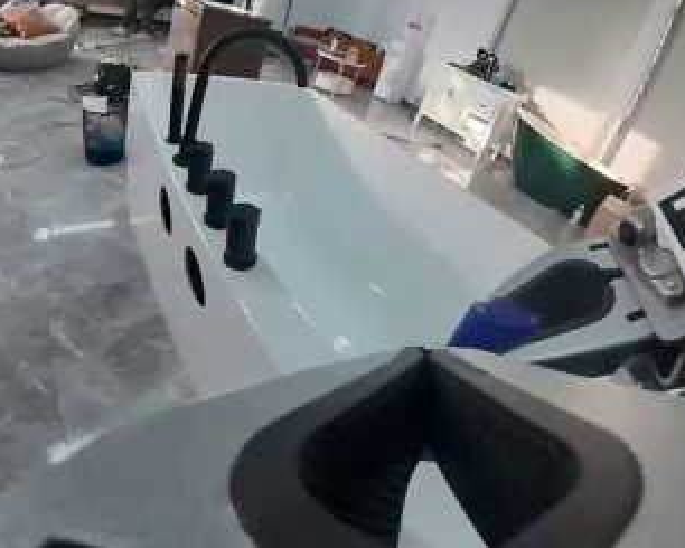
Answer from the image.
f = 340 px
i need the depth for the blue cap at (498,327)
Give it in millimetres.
The estimated depth of the blue cap at (498,327) from the camera is 201mm.
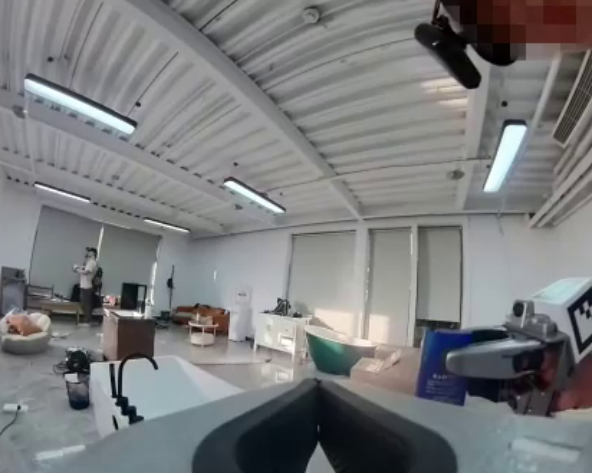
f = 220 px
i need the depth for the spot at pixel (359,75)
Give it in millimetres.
The estimated depth of the spot at pixel (359,75) from the camera is 1572mm.
